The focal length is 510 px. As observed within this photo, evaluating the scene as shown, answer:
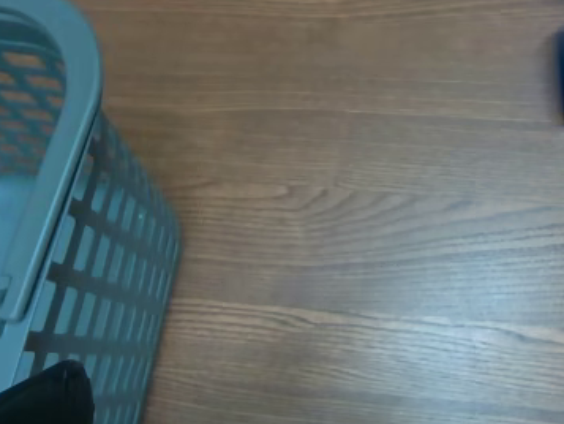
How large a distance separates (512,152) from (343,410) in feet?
1.007

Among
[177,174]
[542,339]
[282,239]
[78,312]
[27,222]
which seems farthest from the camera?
[177,174]

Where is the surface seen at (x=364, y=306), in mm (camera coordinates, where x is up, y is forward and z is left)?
(-90, 488, -80)

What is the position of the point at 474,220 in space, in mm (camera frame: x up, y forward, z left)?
(-9, 493, -193)

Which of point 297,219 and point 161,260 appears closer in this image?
point 161,260

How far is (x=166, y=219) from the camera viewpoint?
1.498 feet

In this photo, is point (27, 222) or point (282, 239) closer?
point (27, 222)

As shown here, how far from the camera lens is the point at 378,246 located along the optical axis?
503 mm

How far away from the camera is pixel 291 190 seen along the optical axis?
538mm

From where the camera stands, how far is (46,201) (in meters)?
0.264

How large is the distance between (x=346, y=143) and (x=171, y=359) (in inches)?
10.91

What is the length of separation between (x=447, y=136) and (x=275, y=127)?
0.185 metres

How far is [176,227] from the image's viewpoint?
48.6 cm

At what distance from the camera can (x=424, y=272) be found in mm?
487

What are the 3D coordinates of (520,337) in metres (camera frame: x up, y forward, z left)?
(-0.117, 0.452, -0.222)

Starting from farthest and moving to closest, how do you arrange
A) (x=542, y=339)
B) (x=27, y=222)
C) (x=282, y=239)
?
(x=282, y=239)
(x=542, y=339)
(x=27, y=222)

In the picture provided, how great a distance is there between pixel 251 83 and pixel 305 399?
13.40 inches

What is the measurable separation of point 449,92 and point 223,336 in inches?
13.61

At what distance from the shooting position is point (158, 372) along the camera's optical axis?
0.504 meters

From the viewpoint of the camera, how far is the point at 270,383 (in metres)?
0.482

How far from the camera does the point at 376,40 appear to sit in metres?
0.576

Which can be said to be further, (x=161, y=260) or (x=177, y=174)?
(x=177, y=174)

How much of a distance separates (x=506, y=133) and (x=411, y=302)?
0.678ft
